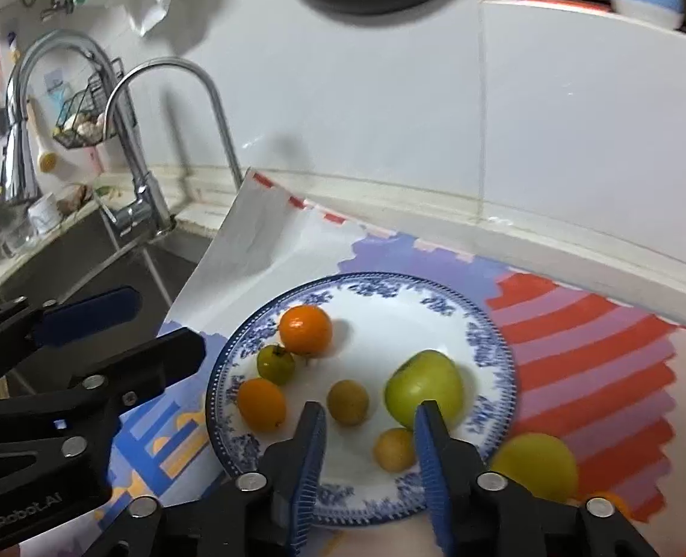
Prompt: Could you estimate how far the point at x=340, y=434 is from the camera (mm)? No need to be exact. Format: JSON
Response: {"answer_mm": 221}

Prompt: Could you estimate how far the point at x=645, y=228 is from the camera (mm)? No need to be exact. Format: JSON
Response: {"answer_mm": 227}

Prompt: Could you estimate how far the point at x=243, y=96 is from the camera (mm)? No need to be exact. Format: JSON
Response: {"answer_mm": 421}

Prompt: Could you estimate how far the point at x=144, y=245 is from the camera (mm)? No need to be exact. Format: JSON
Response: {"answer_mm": 557}

